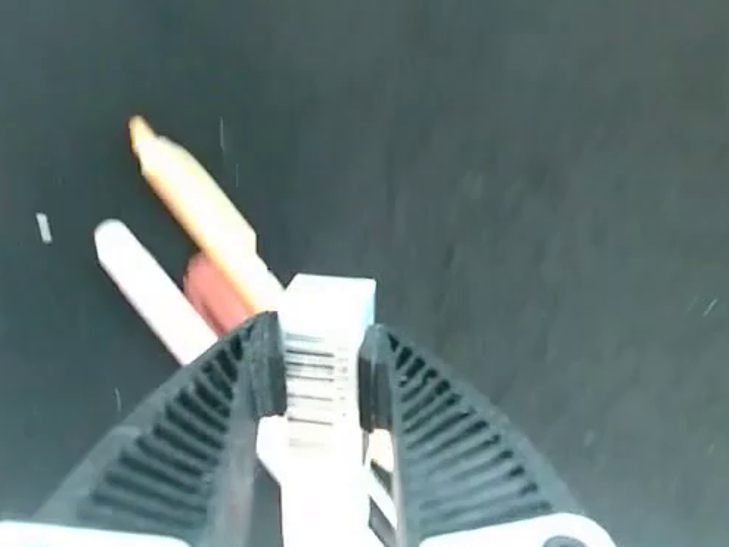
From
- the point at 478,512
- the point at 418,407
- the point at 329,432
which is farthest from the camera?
the point at 329,432

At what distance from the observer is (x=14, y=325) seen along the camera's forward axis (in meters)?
0.239

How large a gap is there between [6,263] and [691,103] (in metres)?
0.283

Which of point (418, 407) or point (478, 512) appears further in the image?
point (418, 407)

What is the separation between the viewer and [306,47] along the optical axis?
271 mm

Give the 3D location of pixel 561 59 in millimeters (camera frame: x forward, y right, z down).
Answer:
(282, 84, -92)

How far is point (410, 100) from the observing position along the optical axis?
27.1 cm

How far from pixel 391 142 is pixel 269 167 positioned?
0.166 feet

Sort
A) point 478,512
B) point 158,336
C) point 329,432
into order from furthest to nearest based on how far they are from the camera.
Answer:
point 158,336 → point 329,432 → point 478,512

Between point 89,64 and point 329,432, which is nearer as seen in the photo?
point 329,432

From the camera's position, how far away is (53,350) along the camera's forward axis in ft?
0.782

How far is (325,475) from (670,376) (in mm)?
170

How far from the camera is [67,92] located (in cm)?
25.6

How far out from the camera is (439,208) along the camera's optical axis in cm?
26.4

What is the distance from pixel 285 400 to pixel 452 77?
18.0 cm

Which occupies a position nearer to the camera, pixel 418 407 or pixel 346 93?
pixel 418 407

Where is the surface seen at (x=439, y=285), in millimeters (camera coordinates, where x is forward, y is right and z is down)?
(258, 29, 5)

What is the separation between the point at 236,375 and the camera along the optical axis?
4.93 inches

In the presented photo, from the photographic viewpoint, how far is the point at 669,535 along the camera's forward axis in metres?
0.248

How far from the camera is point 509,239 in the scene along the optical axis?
10.44 inches

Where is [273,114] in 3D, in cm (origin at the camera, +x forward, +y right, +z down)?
(26.4, -3.6, -6.4)

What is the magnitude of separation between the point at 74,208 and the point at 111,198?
0.014 metres

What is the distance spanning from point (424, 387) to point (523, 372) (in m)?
0.144
